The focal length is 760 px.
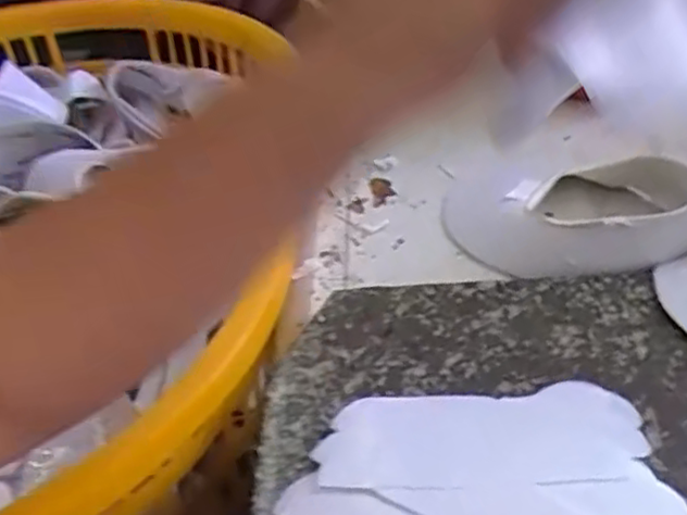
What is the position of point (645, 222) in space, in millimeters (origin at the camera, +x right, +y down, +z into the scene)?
(185, -22, 459)

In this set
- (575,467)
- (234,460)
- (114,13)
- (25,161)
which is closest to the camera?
(575,467)

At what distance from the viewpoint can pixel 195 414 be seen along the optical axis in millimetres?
386

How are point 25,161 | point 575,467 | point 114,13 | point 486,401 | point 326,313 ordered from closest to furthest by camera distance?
point 575,467 → point 486,401 → point 326,313 → point 25,161 → point 114,13

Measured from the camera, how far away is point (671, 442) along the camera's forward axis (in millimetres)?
378

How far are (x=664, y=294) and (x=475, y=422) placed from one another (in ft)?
0.481

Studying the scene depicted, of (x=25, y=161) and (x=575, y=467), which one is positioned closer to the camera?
(x=575, y=467)

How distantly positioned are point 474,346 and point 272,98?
225 mm

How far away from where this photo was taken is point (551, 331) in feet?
1.425

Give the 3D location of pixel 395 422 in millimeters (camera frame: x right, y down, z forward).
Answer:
(27, 86, 395)

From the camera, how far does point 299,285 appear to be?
19.84 inches

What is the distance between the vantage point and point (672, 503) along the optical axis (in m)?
0.338

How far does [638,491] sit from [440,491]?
9.1 cm

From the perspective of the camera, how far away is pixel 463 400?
0.404m

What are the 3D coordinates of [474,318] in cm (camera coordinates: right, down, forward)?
(7.7, 3.6, 44.6)

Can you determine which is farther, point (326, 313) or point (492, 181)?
point (492, 181)

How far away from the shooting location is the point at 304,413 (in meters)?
0.410

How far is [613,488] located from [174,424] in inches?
8.31

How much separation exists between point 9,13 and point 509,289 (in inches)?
24.56

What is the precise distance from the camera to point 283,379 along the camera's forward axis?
0.430 metres

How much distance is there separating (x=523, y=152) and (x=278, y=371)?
276mm

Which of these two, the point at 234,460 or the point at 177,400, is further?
the point at 234,460

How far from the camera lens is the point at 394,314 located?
17.85 inches
